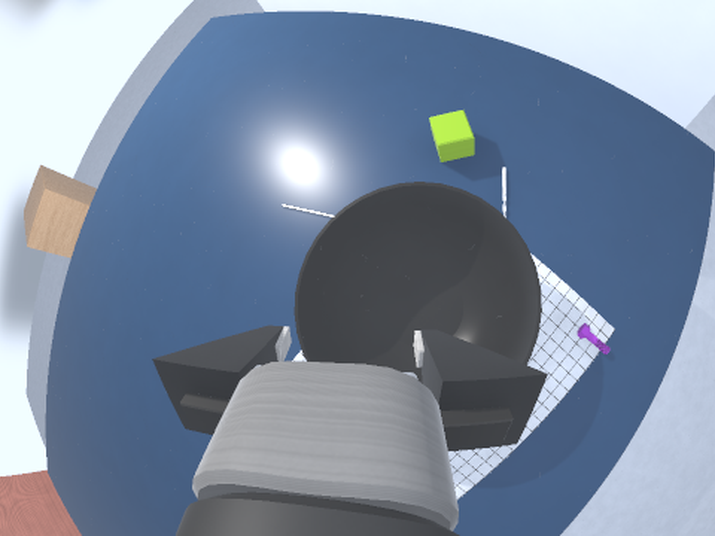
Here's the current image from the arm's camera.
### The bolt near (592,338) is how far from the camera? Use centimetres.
22.6 cm, roughly.

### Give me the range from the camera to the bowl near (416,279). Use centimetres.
About 29.7 cm.

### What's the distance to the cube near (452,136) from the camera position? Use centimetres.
27.6 cm or so.

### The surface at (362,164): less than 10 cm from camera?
no

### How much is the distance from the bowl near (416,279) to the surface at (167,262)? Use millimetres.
369 mm

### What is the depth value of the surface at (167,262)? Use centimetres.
Close to 42.5 cm.

